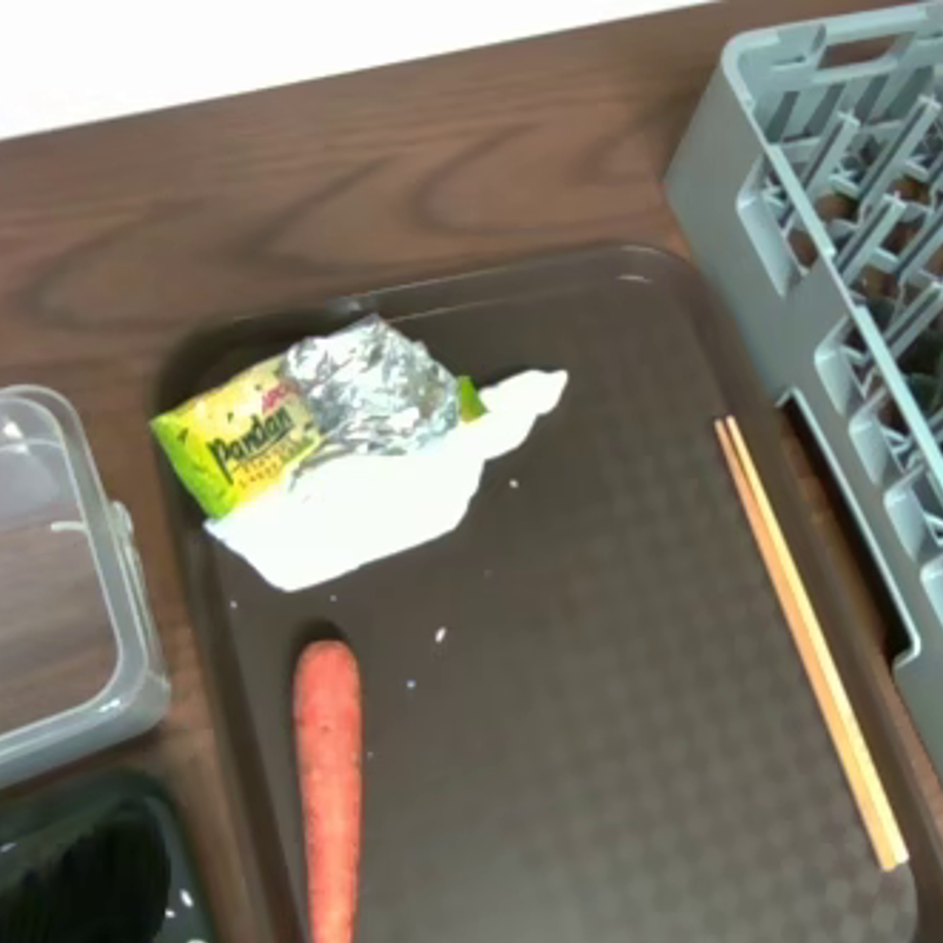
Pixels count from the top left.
Suppose a check flags an error unless the carrot sits left of the gripper from the camera's view. Would the check pass?
1) yes 2) no
1) yes
If the camera panned left, would the carrot's distance from the centre of the view grow?
1) yes 2) no
2) no
